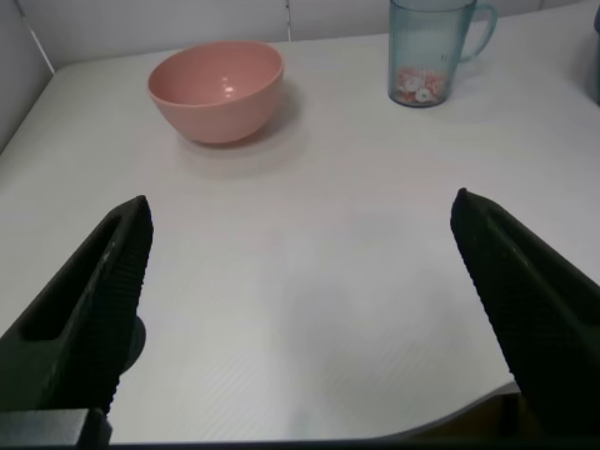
**Question:** What's the bowl's width? Tell me briefly.
**Answer:** In reality, the bowl is 5.6 inches wide.

**Question:** Let me check the distance from the cup at (428, 50) to the bowl at (218, 90). Use a full sentence.
**Answer:** The estimated distance from the bowl to the cup is 9.6 inches.

**Question:** Would you say the cup or the bowl is farther from the camera? Use a full sentence.
**Answer:** For the cup versus the bowl, the deeper object is the bowl.

